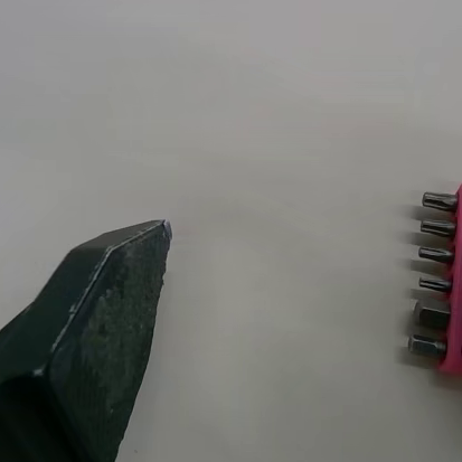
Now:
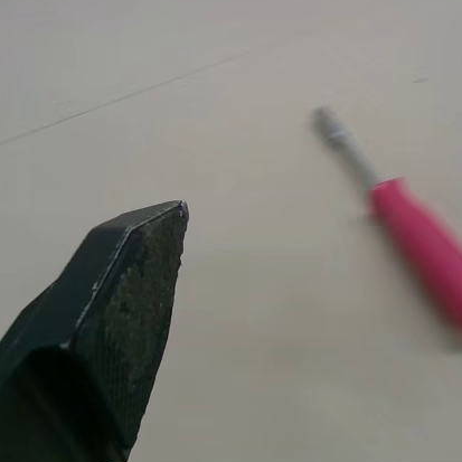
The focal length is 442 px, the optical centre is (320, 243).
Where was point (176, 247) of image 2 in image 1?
on the gripper
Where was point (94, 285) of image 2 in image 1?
on the gripper
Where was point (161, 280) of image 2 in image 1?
on the gripper
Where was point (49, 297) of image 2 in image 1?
on the gripper
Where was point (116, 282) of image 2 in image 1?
on the gripper
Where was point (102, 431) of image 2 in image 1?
on the gripper
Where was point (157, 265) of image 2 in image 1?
on the gripper
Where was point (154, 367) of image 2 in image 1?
on the gripper
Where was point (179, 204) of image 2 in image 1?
on the gripper
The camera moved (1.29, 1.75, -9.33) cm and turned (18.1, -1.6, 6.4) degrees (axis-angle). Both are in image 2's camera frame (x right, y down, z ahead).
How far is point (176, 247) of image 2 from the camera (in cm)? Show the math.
Same point in image 1: it moves with the camera, so can't triangulate
Depth ≈ 9.2 cm
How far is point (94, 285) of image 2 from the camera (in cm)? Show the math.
Same point in image 1: it moves with the camera, so can't triangulate
Depth ≈ 6.0 cm
